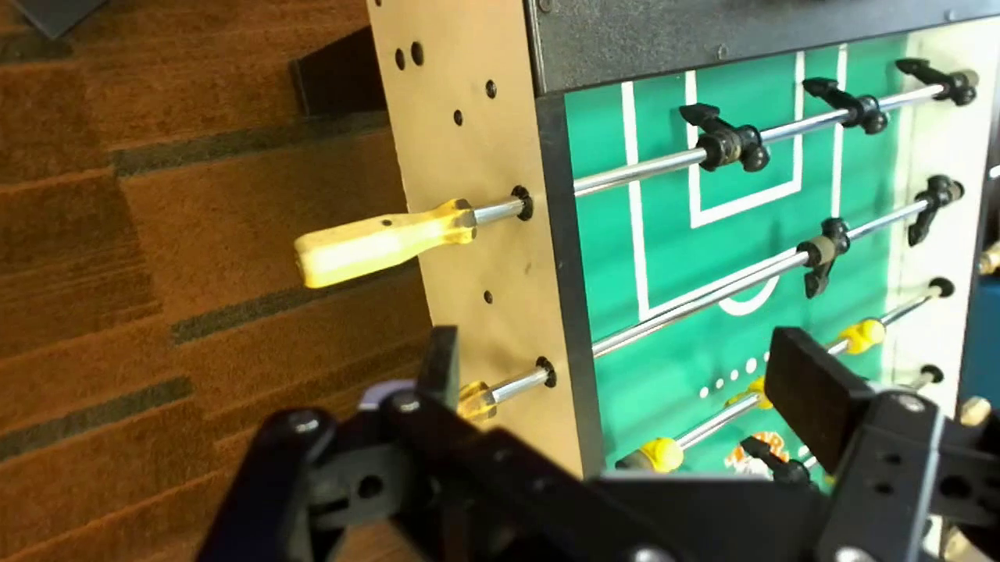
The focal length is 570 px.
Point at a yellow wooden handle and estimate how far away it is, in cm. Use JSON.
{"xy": [348, 250], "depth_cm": 36.5}
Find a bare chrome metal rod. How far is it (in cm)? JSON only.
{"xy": [672, 162], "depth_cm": 53.5}
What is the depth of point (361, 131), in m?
1.219
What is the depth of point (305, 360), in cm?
126.9
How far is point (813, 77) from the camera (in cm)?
71.0
